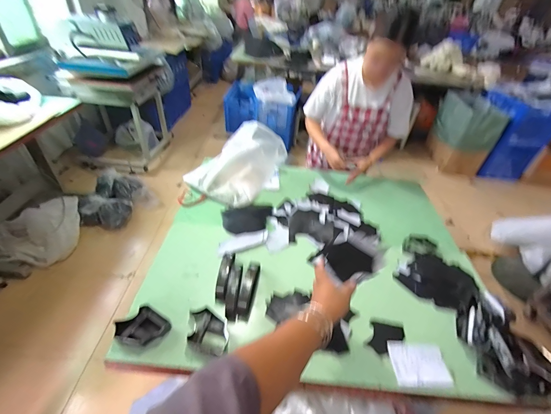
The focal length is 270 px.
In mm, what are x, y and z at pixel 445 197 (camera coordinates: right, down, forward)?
(1582, -88, 2535)

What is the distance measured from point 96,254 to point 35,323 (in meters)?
0.46

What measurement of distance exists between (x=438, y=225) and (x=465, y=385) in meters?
0.71

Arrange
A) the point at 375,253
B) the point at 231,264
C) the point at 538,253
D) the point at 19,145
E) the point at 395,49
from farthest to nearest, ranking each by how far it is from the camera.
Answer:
the point at 538,253 → the point at 19,145 → the point at 395,49 → the point at 231,264 → the point at 375,253

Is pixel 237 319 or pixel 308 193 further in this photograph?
pixel 308 193

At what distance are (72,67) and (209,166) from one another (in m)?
1.35

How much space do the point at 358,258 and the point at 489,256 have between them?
1985mm

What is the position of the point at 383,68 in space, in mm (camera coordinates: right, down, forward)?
(421, -540, 1060)

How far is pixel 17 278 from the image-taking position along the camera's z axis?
1527 mm

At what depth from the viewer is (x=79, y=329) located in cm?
145.1

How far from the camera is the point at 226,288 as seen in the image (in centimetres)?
84.5

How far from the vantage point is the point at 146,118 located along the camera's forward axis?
2512 mm

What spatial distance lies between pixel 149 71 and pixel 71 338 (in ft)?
6.16

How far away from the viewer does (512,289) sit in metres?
1.78

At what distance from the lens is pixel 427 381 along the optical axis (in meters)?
0.73

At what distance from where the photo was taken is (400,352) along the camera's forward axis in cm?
78.7

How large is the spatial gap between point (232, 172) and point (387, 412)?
100.6cm

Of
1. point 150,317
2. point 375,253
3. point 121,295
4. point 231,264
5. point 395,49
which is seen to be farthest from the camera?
point 121,295

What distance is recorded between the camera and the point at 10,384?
1229 mm

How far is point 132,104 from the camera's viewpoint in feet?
7.20

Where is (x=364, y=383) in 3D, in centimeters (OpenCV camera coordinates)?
(23.5, 46.7, 72.0)

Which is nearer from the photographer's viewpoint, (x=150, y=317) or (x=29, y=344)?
(x=150, y=317)
